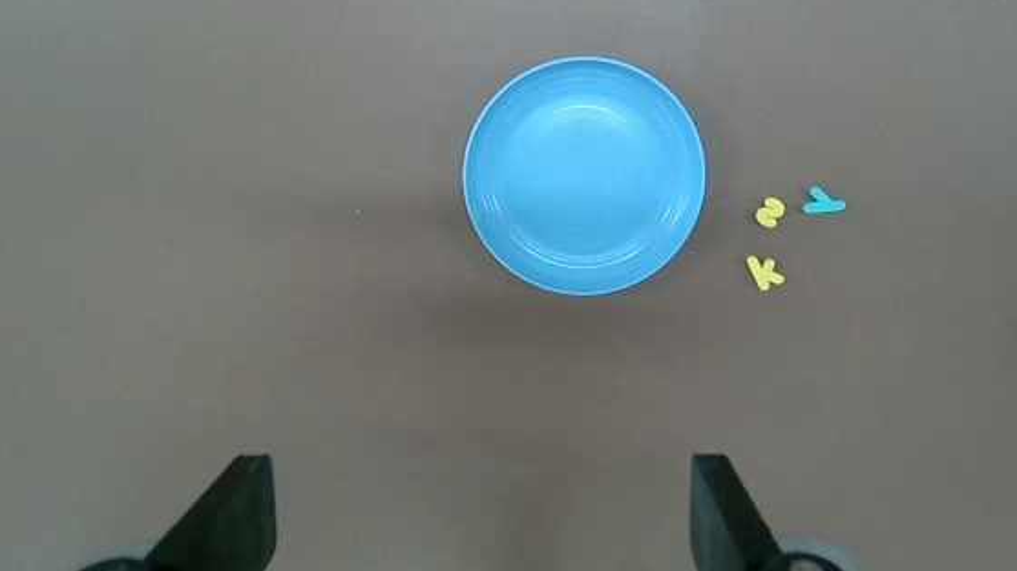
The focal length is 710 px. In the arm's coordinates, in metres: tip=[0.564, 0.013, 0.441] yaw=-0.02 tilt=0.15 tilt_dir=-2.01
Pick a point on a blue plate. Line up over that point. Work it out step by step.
Blue plate: pixel (583, 163)
Where the gripper would land: (548, 162)
Error right in the image ≈ 0.029 m
Error up in the image ≈ -0.001 m
Image right, in the arm's axes = (cos(yaw), sin(yaw)) = (cos(-0.02), sin(-0.02)) = (1.000, -0.020)
Image up, in the arm's axes = (-sin(yaw), cos(yaw)) = (0.020, 1.000)
Move = error right × image right + error up × image up = 0.029 × (1.000, -0.020) + (-0.001) × (0.020, 1.000) = (0.029, -0.002) m
Goal = tip + move = (0.564, 0.013) + (0.029, -0.002) = (0.593, 0.011) m
Distance to move = √(0.029² + (-0.002)²) = 0.029 m
Lined up already (within 0.02 m)? 0.029 ≥ 0.02, so no
